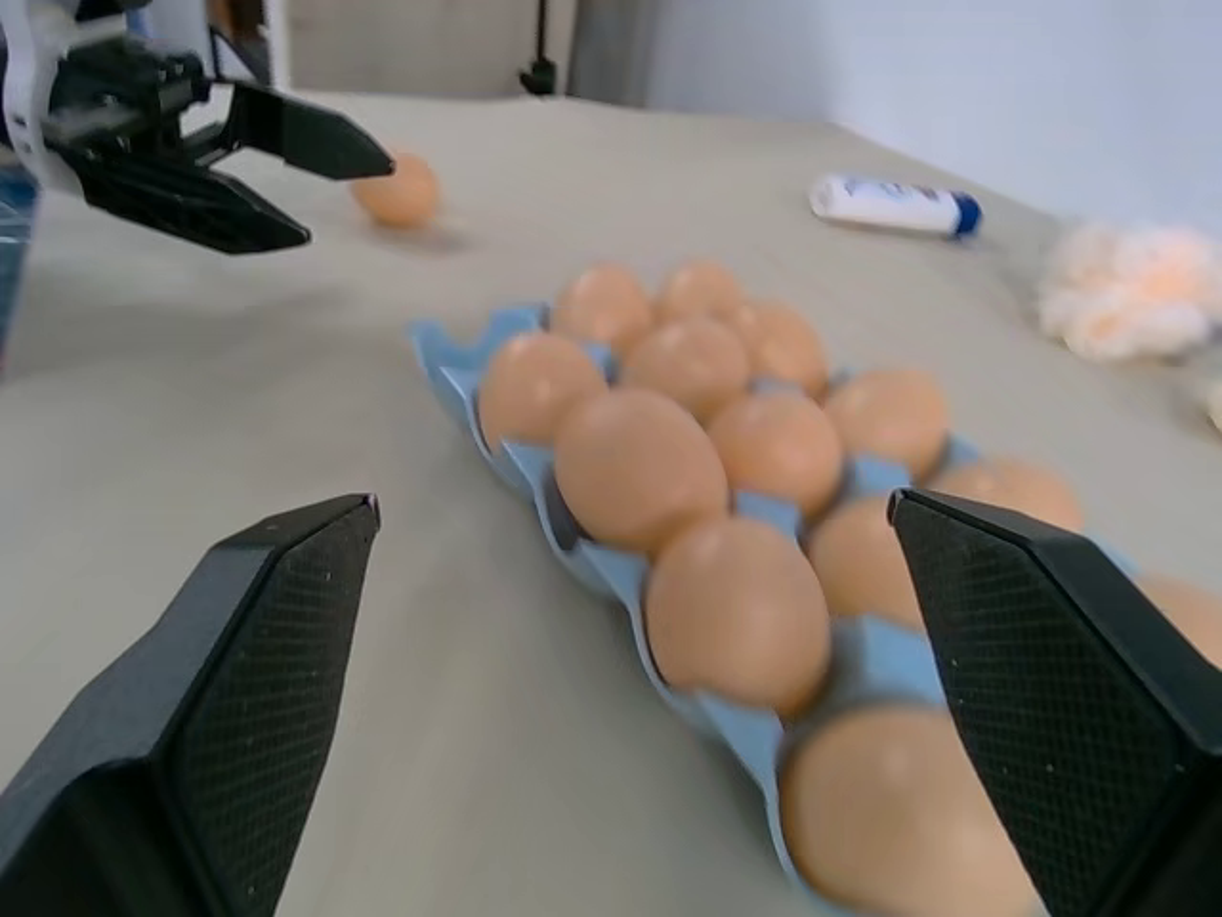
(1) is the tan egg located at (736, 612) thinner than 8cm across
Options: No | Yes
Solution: Yes
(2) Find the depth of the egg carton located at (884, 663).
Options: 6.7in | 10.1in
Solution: 6.7in
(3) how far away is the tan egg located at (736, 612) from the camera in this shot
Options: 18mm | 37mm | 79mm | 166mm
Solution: 166mm
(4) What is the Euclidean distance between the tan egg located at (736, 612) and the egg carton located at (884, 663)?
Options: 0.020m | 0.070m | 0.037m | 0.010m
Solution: 0.037m
